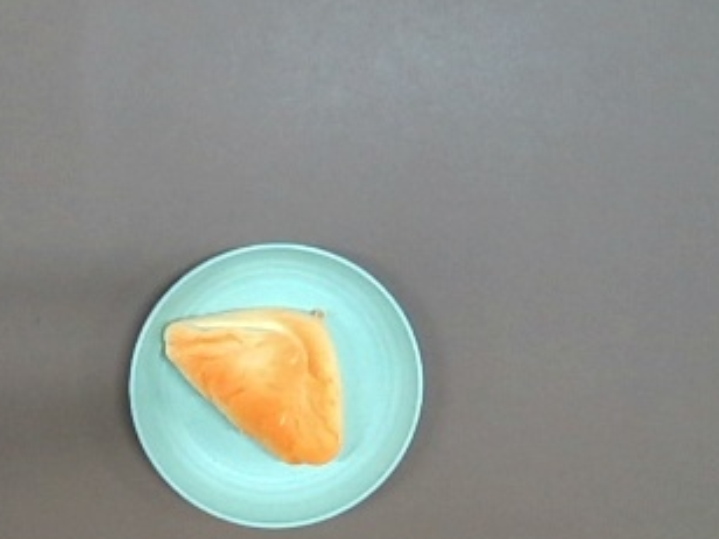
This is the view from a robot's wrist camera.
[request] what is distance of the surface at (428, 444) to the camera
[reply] About 0.649 meters
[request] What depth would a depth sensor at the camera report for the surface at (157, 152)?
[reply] About 0.594 meters
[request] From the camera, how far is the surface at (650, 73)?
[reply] About 0.638 meters
